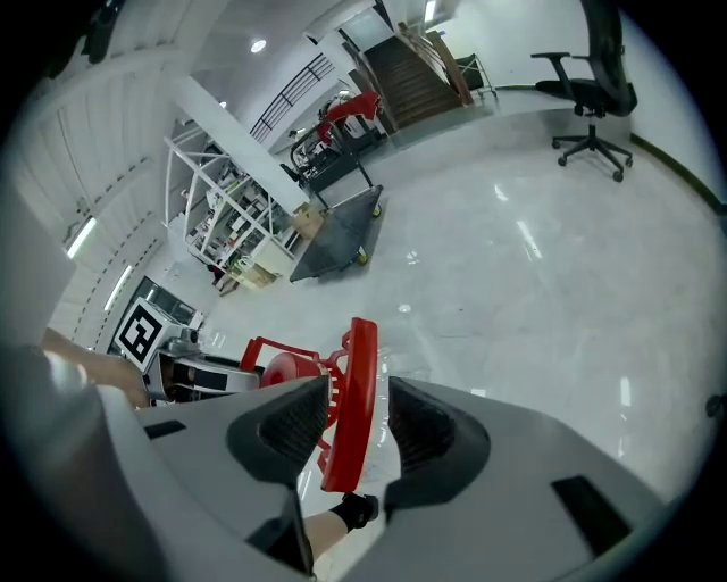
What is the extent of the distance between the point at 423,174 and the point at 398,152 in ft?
0.989

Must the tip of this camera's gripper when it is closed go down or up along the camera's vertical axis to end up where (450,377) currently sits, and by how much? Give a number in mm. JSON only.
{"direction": "down", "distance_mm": 204}

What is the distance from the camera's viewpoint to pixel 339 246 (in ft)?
3.398

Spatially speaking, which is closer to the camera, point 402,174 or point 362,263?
point 362,263

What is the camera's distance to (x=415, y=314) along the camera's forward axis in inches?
26.34

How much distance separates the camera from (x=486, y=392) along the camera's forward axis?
384mm

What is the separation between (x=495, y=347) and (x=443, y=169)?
1.500 metres

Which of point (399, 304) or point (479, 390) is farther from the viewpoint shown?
point (399, 304)

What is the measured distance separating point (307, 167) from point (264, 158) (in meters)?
5.624

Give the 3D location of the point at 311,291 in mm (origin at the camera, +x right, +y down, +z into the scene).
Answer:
(-363, -26, 1254)

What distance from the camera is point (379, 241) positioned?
3.657 feet

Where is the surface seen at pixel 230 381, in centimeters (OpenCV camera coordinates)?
(-14.6, 9.7, 15.3)

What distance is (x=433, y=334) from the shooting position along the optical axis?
0.581 metres

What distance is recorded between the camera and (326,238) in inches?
48.53

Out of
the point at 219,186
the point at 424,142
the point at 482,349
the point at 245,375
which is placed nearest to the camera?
the point at 245,375

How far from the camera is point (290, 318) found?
4.013 ft

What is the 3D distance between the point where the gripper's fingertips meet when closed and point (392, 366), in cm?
55.0

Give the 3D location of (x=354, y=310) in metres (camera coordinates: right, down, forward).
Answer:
(-0.028, 0.082, 0.878)

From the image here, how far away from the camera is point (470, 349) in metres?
0.478

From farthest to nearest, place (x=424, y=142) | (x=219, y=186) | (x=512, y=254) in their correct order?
1. (x=219, y=186)
2. (x=424, y=142)
3. (x=512, y=254)

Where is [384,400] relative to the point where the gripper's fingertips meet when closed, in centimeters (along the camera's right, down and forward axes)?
(9.2, 31.9, 44.1)

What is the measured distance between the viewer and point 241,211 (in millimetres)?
1494

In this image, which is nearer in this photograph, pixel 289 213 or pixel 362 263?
pixel 362 263

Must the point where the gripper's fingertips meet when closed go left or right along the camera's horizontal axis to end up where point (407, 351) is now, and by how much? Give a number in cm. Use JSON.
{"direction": "right", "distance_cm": 17.8}

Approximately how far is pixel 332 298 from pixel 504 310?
0.878 meters

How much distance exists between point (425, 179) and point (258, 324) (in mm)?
2065

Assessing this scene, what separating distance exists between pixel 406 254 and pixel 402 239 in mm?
143
